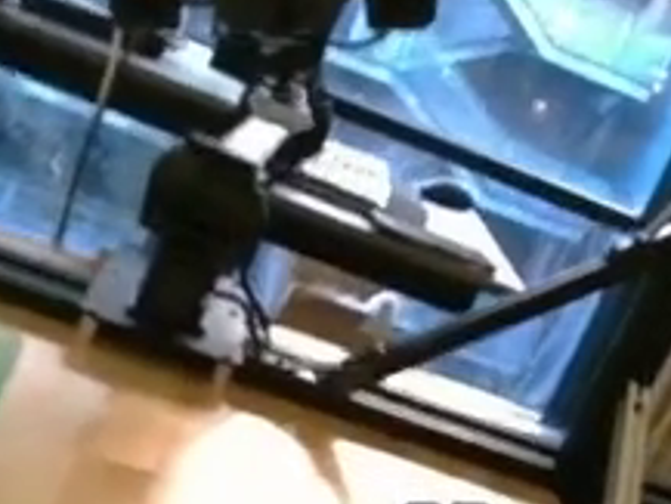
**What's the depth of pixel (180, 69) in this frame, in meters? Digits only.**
1.27

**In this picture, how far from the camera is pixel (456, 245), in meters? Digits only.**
1.35

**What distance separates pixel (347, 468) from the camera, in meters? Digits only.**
0.71

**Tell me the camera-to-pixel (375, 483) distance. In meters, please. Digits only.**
0.71

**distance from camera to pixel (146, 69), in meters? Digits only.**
1.23

